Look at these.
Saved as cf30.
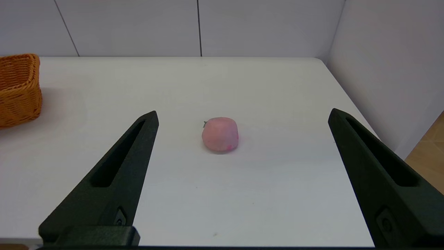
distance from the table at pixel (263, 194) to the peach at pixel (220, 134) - 120 millimetres
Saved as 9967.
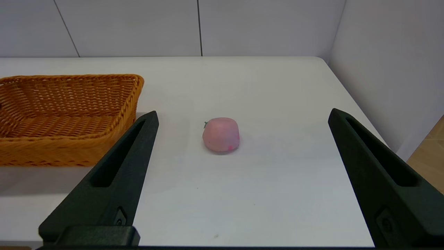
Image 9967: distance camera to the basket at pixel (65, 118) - 479 millimetres
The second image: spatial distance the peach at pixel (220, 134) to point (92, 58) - 558 millimetres
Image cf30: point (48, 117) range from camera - 479 millimetres
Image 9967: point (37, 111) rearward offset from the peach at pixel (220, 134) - 98 millimetres
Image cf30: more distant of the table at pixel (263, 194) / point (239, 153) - point (239, 153)
